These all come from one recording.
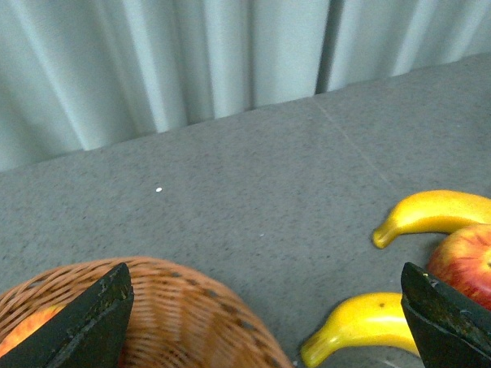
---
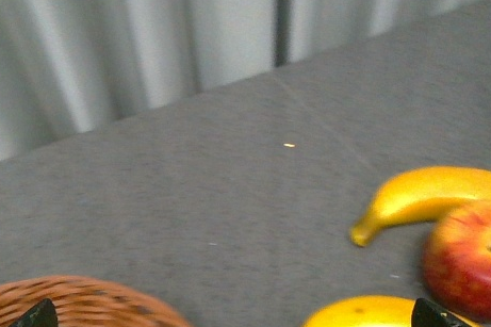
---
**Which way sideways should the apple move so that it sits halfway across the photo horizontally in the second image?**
left

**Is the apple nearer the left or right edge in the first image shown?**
left

